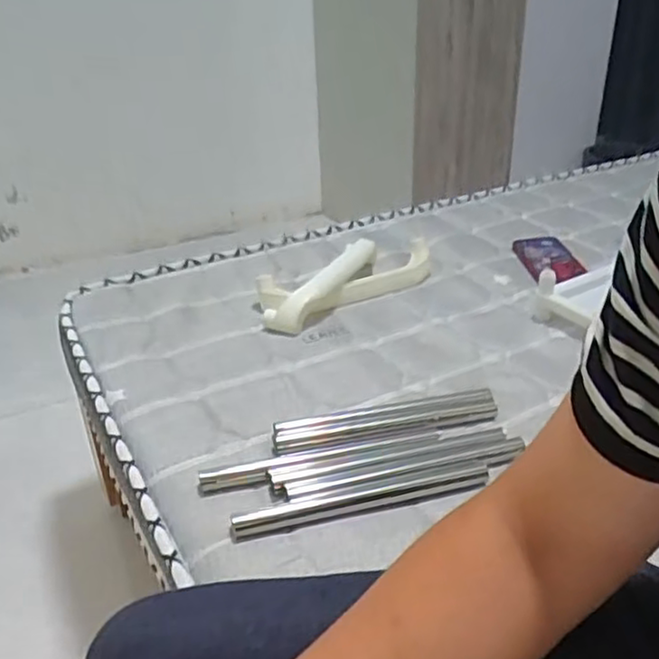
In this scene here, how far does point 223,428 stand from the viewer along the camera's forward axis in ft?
2.496

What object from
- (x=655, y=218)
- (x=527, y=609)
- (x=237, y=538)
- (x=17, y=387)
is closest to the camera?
(x=655, y=218)

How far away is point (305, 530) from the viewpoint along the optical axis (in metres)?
0.617

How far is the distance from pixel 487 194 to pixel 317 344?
651 mm

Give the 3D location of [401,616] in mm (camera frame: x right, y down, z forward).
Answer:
(36, 143, 337)

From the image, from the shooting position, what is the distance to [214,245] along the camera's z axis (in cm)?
262.2

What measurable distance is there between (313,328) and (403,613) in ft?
2.071

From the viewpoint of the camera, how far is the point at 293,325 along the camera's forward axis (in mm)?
935

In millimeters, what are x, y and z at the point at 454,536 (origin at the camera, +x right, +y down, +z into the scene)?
(65, 108, 356)

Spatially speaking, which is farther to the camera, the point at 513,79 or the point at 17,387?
the point at 513,79

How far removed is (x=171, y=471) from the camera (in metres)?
0.696

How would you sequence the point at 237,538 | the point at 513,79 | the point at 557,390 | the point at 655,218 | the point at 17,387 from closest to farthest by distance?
1. the point at 655,218
2. the point at 237,538
3. the point at 557,390
4. the point at 17,387
5. the point at 513,79

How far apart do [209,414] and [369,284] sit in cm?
36.3

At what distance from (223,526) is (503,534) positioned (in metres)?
0.344

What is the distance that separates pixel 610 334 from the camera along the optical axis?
0.984ft

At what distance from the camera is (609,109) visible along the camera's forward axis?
2541 mm

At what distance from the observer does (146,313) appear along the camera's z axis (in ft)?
3.347

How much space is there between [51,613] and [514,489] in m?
0.962

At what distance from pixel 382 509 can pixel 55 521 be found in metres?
0.761

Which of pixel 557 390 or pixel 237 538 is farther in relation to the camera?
pixel 557 390

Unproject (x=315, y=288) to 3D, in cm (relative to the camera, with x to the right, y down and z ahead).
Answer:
(-1.9, -5.6, 96.4)

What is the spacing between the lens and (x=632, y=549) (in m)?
0.324

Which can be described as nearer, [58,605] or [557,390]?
[557,390]
